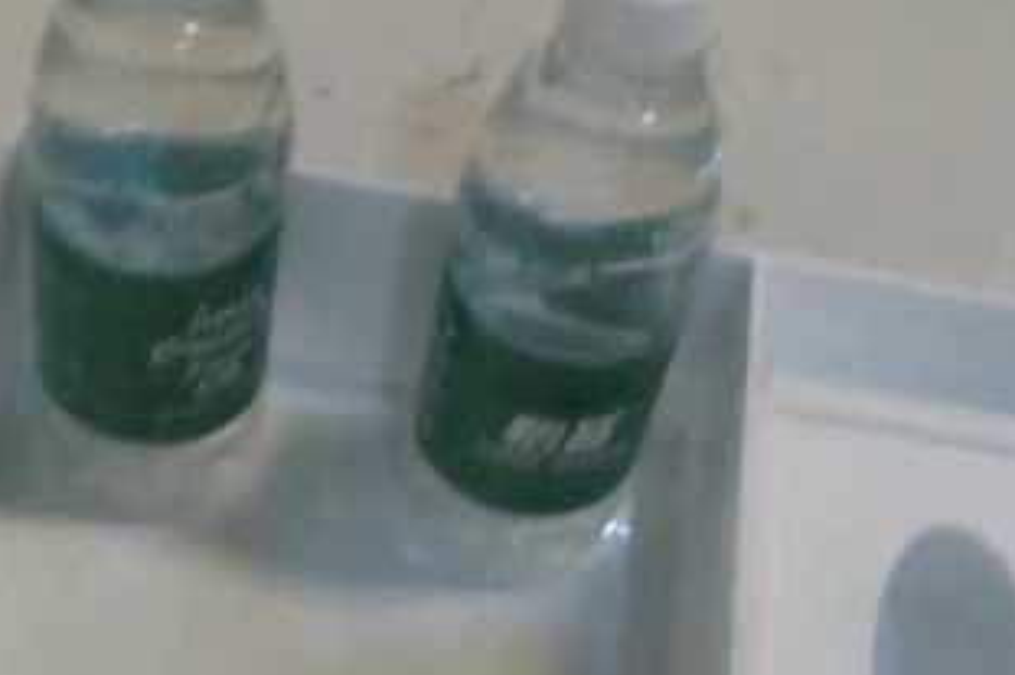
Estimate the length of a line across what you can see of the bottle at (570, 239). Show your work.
Real size ≈ 5.5 cm
Edges: (458, 206), (696, 277)
Apparent size = √((696 − 458)² + (277 − 206)²) = 248 px
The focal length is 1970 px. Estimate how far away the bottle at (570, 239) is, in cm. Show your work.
Distance = focal length × real size / apparent size = 1970 × 5.5 / 248 = 43.7 cm
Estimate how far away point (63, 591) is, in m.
0.51
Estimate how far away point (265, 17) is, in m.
0.43
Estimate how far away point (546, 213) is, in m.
0.42
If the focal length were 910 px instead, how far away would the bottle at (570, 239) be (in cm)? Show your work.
Distance = focal length × real size / apparent size = 910 × 5.5 / 248 = 20.2 cm
